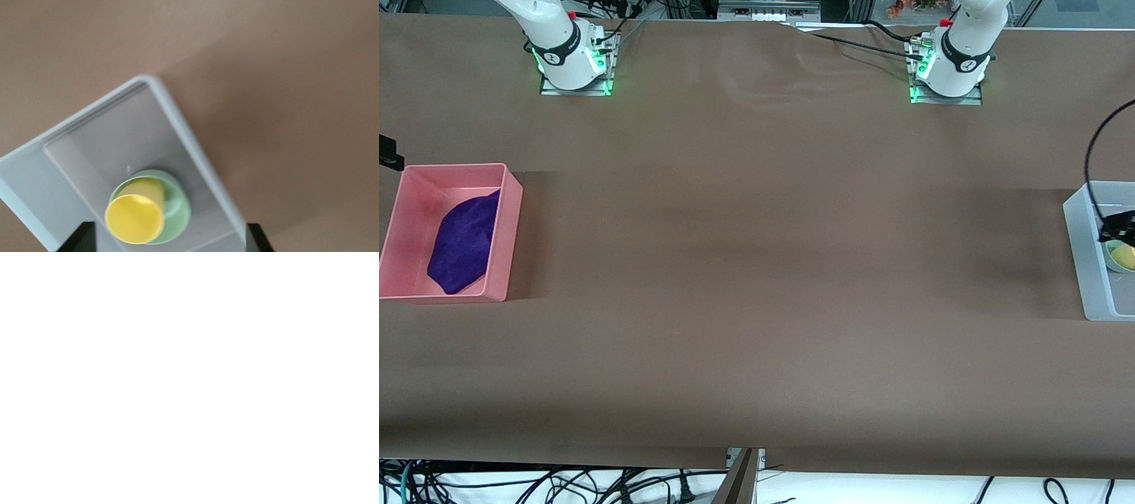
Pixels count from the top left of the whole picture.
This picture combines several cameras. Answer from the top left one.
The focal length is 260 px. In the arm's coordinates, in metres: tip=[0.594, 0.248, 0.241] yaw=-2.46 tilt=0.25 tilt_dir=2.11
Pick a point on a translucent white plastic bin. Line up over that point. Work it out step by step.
Translucent white plastic bin: at (17, 173)
Spot straight below the gripper: (183, 141)
Error right in the picture ≈ -0.223 m
Error up in the picture ≈ -0.052 m
Picture right, in the arm's axes = (cos(yaw), sin(yaw)) = (cos(-2.46), sin(-2.46)) = (-0.777, -0.630)
Picture up, in the arm's axes = (-sin(yaw), cos(yaw)) = (0.630, -0.777)
Move = error right × picture right + error up × picture up = -0.223 × (-0.777, -0.630) + (-0.052) × (0.630, -0.777) = (0.141, 0.181) m
Target = tip + move = (0.594, 0.248) + (0.141, 0.181) = (0.735, 0.429) m
Distance to move = √(0.141² + 0.181²) = 0.229 m
Lined up before moving (within 0.02 m)? 0.229 ≥ 0.02, so no
